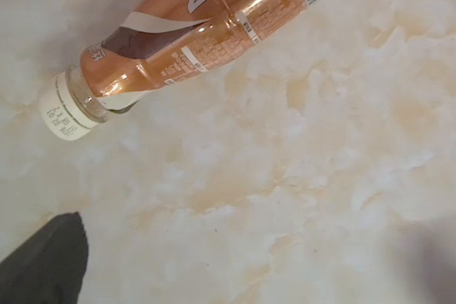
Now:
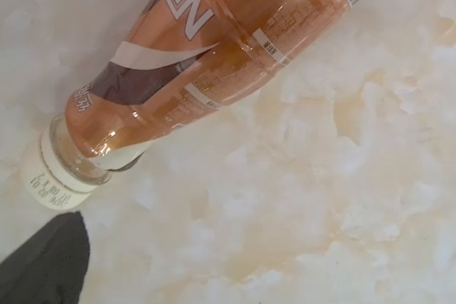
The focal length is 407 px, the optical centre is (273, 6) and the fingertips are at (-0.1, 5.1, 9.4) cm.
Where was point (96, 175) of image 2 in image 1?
[99, 114]
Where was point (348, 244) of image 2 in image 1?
[287, 189]
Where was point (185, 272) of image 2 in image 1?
[158, 203]
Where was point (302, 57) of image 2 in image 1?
[268, 42]
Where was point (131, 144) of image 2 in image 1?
[133, 90]
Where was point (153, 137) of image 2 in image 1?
[149, 88]
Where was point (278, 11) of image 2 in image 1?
[256, 1]
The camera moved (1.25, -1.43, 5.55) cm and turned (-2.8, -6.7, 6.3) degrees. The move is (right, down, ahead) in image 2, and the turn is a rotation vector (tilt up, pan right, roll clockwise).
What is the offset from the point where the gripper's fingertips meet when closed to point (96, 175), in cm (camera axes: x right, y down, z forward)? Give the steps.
Match in image 1: (99, 114)
Lens distortion: small
Corrected for the turn = (99, 114) rotated by (2.8, 6.7, -6.3) degrees = (165, 104)
Parallax in y = 104 - 175 = -71 px
Pixels from centre = 104 - 6 = 98 px
Depth = (focal length * move down - pixels from centre * move ahead) / parallax = (407 * (-1.43) - 98 * 5.55) / (-71) = (-582.01 - 543.9) / (-71) = -1125.91 / (-71) = 15.9 cm
Right of the camera ~ -7.0 cm
Down from the camera ~ 6.2 cm
From the fingertips = (right, down, depth) - fingertips = (-7.0, 6.2, 15.9) - (-0.1, 5.1, 9.4) = (-6.9, 1.1, 6.5) cm
Between the fingers? no
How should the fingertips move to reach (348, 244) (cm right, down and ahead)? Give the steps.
Match in image 1: (287, 189)
Lens distortion: small
Corrected for the turn = (287, 189) rotated by (2.8, 6.7, -6.3) degrees = (353, 163)
Parallax in y = 163 - 244 = -81 px
Pixels from centre = 163 - 6 = 157 px
Depth = (focal length * move down - pixels from centre * move ahead) / parallax = (407 * (-1.43) - 157 * 5.55) / (-81) = (-582.01 - 871.35) / (-81) = -1453.36 / (-81) = 17.9 cm
Right of the camera ~ 3.3 cm
Down from the camera ~ 9.8 cm
From the fingertips = (right, down, depth) - fingertips = (3.3, 9.8, 17.9) - (-0.1, 5.1, 9.4) = (3.4, 4.7, 8.5) cm
Between the fingers? no
